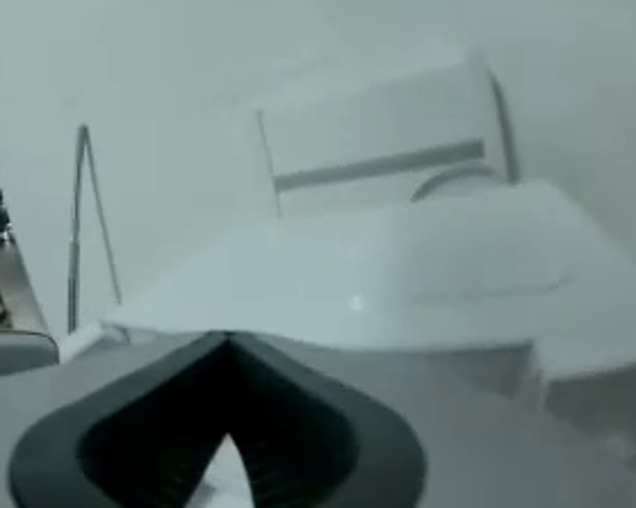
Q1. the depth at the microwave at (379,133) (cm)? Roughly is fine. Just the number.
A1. 45

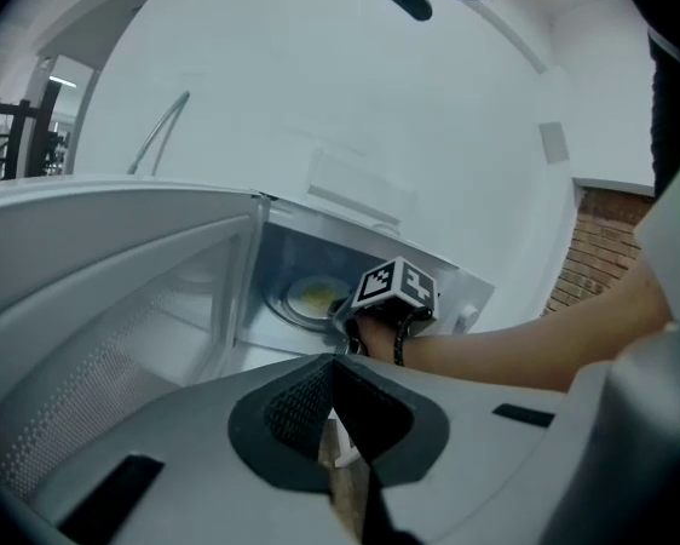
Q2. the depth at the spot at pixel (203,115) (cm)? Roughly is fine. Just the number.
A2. 37

